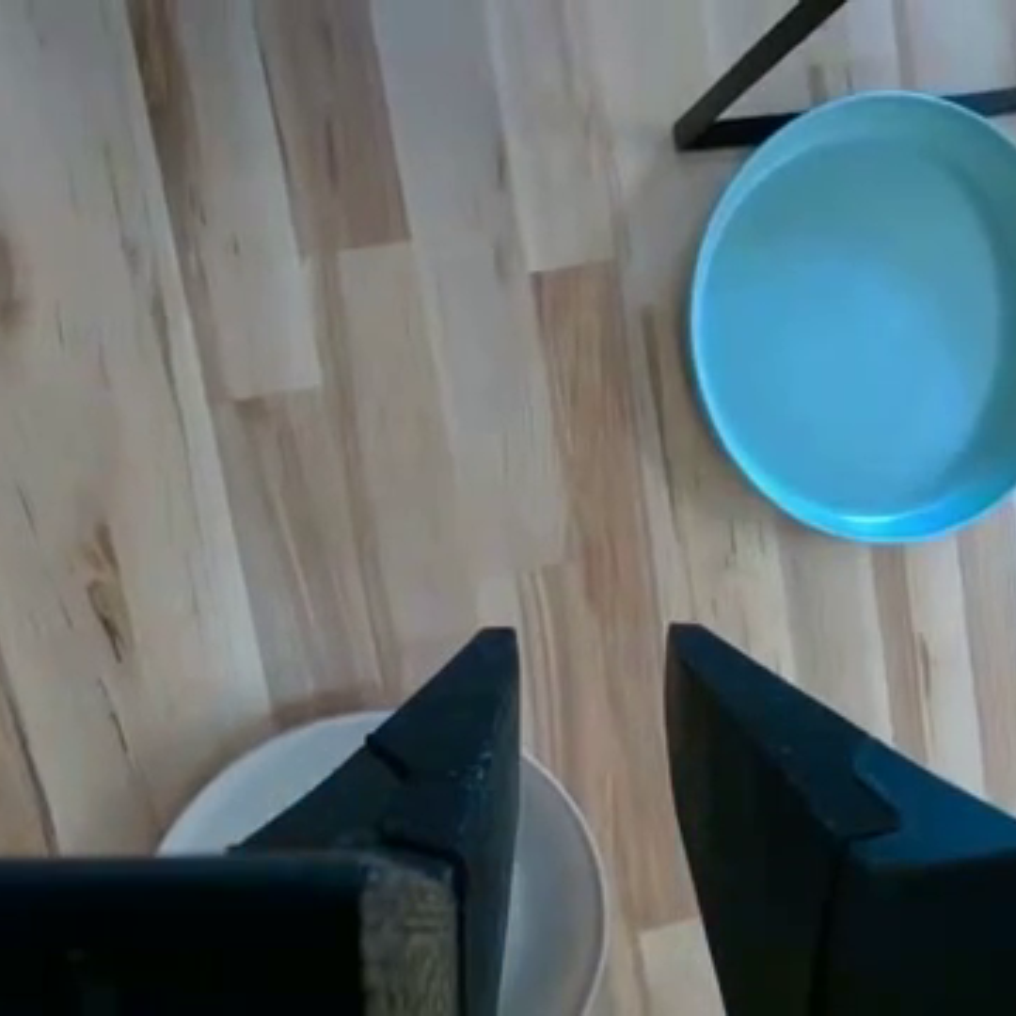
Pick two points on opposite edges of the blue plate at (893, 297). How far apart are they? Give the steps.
True span ~ 18.7 cm
Edges: (889, 94), (889, 540)
Apparent span = 540 - 94 = 446 px
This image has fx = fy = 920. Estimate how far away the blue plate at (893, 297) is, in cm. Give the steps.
Depth = focal length * true span / apparent span = 920 * 18.7 / 446 = 38.6 cm
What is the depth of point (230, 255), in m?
0.346
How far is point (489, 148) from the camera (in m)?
0.362
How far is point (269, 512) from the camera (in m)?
0.357
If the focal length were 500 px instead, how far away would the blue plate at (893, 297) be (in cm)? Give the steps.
Depth = focal length * true span / apparent span = 500 * 18.7 / 446 = 21.0 cm
